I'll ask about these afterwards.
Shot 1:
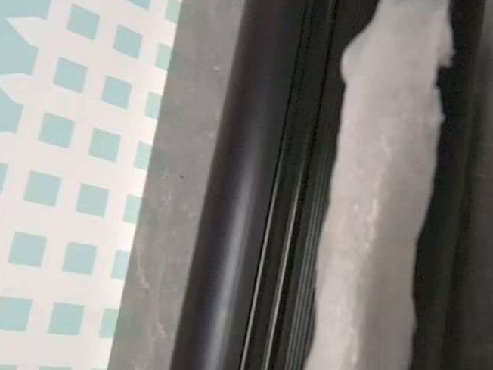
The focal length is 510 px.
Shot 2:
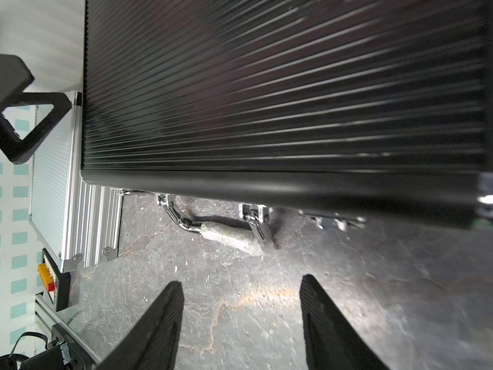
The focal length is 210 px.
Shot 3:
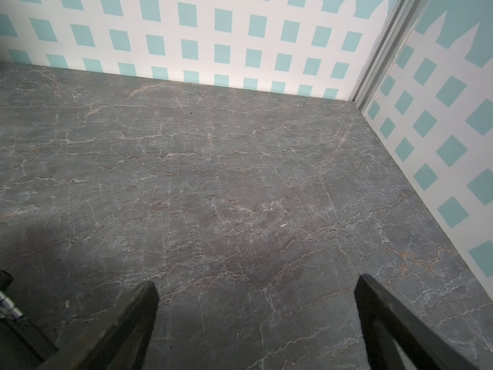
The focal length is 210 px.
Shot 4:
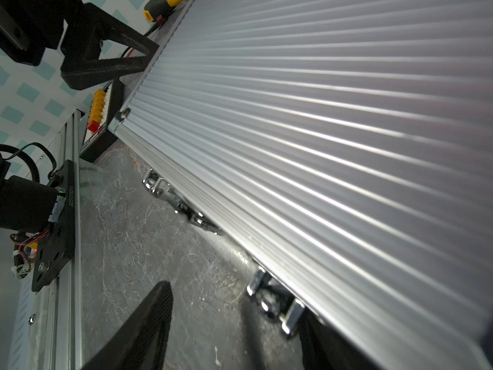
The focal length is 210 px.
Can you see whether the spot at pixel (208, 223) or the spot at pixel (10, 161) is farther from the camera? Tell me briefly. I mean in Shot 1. The spot at pixel (10, 161), I'd say.
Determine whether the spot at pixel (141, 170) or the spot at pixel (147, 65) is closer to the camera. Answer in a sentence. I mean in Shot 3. The spot at pixel (141, 170) is nearer the lens.
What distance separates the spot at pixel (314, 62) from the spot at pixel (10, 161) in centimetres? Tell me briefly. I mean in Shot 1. Close to 50.9 centimetres.
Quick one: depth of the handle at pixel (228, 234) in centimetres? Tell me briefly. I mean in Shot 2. Approximately 16.9 centimetres.
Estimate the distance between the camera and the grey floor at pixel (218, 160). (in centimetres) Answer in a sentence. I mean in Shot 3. I'd estimate 26.7 centimetres.
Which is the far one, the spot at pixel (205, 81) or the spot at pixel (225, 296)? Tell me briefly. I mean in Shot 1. Farther: the spot at pixel (205, 81)
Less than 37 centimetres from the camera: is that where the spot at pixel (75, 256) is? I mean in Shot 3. yes
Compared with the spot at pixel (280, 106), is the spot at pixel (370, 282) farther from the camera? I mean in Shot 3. no
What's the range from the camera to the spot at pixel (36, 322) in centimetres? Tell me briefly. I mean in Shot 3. Depth: 14.8 centimetres.
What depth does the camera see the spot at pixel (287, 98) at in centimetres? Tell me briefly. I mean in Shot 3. 39.2 centimetres or so.
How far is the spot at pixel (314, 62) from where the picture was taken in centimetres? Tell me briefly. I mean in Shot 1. About 12.1 centimetres from the camera.
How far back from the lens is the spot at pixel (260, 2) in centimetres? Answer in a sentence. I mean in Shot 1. That's 12.4 centimetres.
